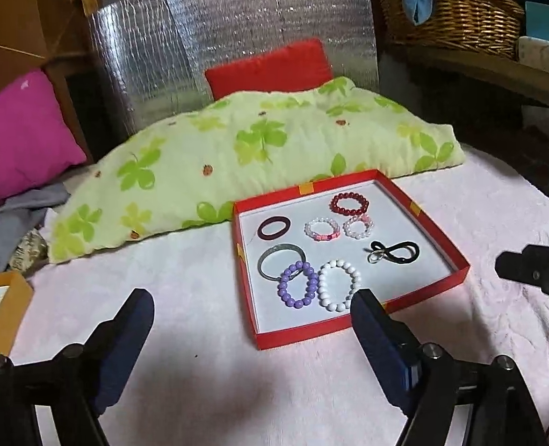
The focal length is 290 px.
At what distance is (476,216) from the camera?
0.402m

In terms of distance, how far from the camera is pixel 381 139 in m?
0.491

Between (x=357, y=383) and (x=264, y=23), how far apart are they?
3.339ft

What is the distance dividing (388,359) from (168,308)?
1.086ft

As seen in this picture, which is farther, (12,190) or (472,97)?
(472,97)

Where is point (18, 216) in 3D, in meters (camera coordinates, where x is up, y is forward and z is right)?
(0.012, 0.482, -0.608)

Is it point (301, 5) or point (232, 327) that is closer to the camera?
point (232, 327)

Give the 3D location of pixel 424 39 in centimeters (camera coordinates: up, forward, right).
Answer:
(48.9, 58.6, 42.2)

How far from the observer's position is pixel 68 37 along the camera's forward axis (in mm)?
652

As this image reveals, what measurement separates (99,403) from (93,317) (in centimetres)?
36.6

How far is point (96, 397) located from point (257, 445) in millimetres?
212

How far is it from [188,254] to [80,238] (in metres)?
0.227

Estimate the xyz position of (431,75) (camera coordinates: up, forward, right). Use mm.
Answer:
(583, 923, 647)

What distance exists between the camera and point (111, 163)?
52.7cm

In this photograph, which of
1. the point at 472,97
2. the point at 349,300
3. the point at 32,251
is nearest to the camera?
the point at 349,300

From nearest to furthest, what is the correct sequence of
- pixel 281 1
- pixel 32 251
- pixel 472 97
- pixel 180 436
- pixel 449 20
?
pixel 180 436 → pixel 32 251 → pixel 449 20 → pixel 281 1 → pixel 472 97

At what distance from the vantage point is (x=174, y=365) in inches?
11.02

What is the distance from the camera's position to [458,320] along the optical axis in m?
0.265

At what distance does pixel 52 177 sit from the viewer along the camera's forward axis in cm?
60.5

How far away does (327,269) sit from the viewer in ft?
1.181

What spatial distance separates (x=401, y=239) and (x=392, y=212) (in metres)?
0.063

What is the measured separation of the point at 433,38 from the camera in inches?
22.08

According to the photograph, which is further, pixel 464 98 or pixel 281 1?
pixel 464 98
